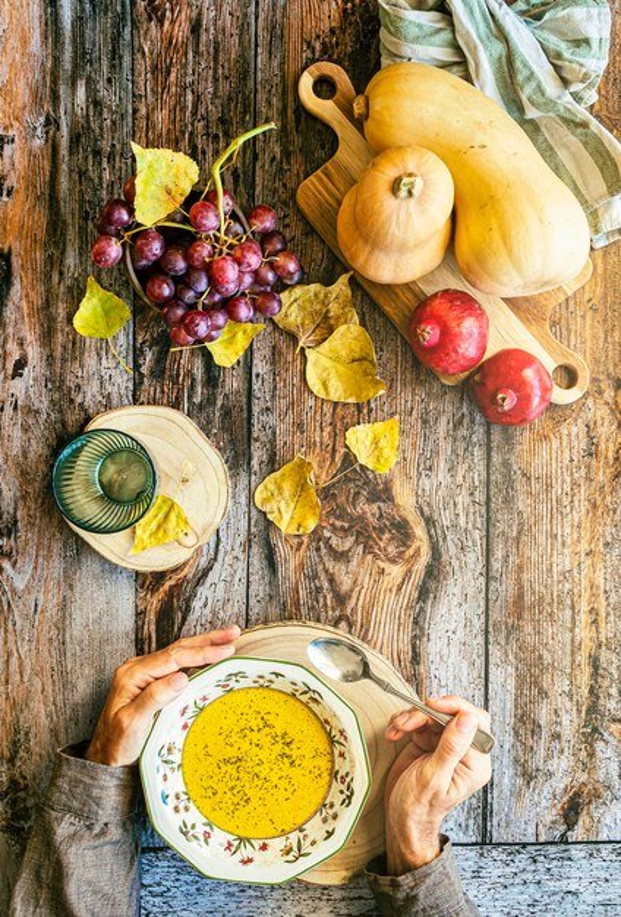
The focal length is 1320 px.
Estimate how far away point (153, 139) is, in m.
1.285
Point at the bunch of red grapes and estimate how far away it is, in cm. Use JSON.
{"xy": [201, 262], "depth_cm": 118.5}
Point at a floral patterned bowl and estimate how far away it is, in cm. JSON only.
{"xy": [255, 850], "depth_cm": 122.8}
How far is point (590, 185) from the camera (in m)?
1.259
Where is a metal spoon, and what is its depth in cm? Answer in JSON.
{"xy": [361, 668], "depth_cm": 123.3}
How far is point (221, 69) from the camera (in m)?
1.288
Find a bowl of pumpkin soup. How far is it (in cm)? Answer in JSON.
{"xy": [255, 771], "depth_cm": 123.9}
